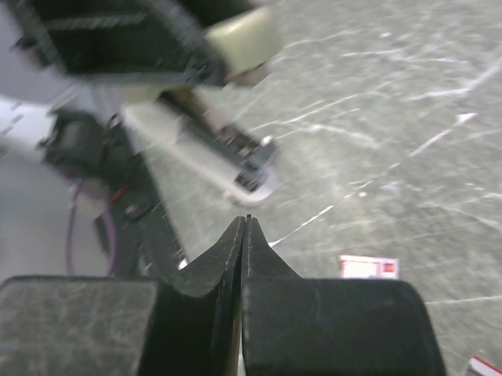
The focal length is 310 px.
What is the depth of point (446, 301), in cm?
33.1
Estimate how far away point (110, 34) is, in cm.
12.9
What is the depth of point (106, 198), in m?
0.529
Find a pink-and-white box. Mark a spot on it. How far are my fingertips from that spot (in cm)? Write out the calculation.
Where the fingertips would meet: pixel (245, 224), depth ~ 14.9 cm
Pink-and-white box: pixel (354, 266), depth ~ 36.2 cm
Ahead = object depth - fingertip depth = 36.2 - 14.9 = 21.3 cm
Right of the fingertips ~ 12.1 cm
Down from the fingertips ~ 7.6 cm
Total distance = sqrt(ahead**2 + right**2 + down**2) = sqrt(21.3**2 + 12.1**2 + 7.6**2) = 25.6 cm
